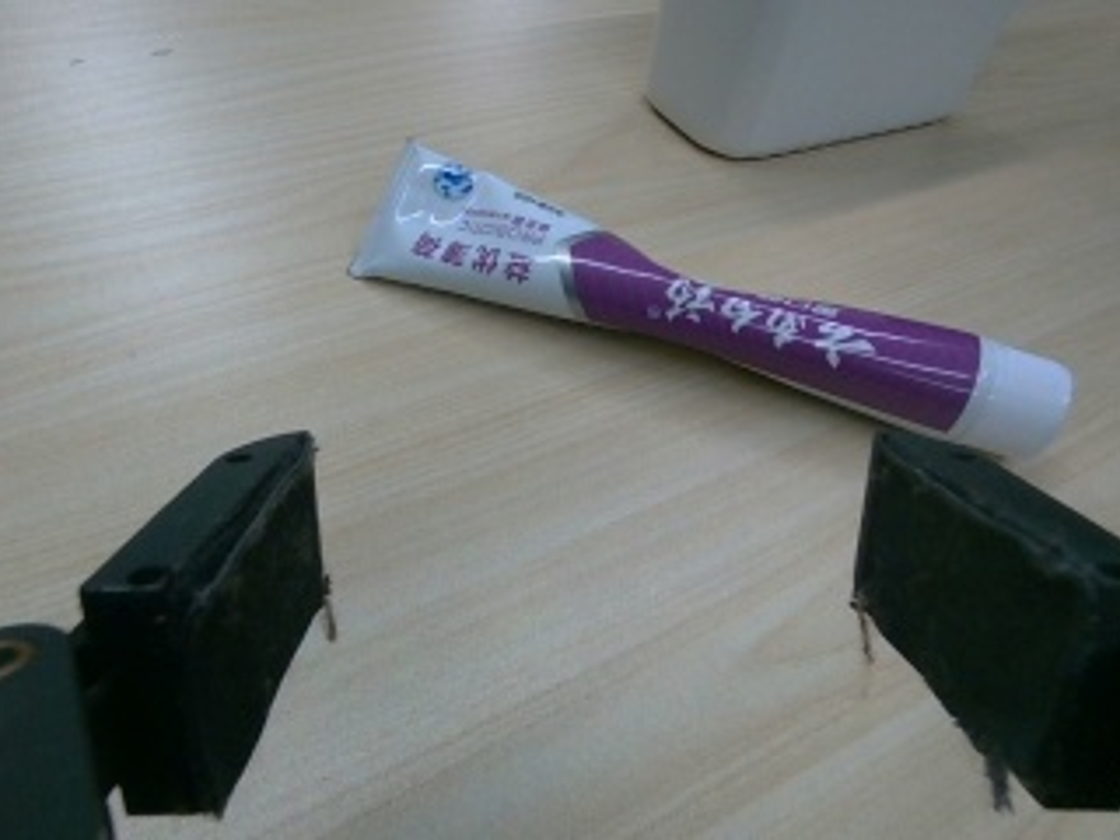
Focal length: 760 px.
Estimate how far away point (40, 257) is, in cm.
22.7
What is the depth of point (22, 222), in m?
0.239
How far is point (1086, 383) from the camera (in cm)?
23.2
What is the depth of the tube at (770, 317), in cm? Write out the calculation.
Real size ≈ 19.2 cm
Edge pixels: (378, 208), (1072, 402)
Size in the image = √((1072 − 378)² + (402 − 208)²) = 721 px
Depth = focal length × real size ÷ size in the image = 760 × 19.2 ÷ 721 = 20.2 cm
